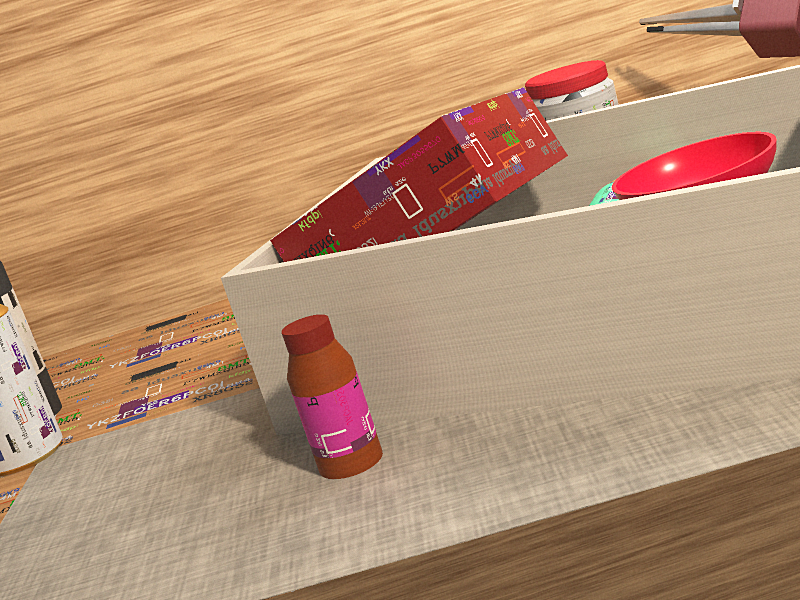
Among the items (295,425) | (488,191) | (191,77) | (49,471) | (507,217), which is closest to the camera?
(488,191)

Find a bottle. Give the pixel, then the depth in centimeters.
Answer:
[330, 399], 65.3 centimeters

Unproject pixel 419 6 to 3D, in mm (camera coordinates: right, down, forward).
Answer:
(22, -326, 1209)

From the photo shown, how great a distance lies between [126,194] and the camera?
122.1 cm

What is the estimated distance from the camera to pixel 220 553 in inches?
24.56

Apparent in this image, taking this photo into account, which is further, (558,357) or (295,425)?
(295,425)

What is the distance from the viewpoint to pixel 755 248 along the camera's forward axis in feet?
1.979

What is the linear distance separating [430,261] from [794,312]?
0.214 metres

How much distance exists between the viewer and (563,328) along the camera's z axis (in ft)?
2.167

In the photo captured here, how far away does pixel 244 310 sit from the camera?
0.733 meters

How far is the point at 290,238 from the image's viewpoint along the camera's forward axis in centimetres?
76.8

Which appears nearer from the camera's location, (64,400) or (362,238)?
(362,238)

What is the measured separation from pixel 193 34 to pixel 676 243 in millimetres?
731

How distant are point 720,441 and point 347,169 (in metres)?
0.740

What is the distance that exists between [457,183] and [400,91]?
0.546 meters

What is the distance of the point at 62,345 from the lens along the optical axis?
4.126 ft

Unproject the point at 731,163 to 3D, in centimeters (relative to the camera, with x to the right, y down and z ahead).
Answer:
(22.2, -9.1, 72.7)

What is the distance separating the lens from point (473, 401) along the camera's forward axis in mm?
701
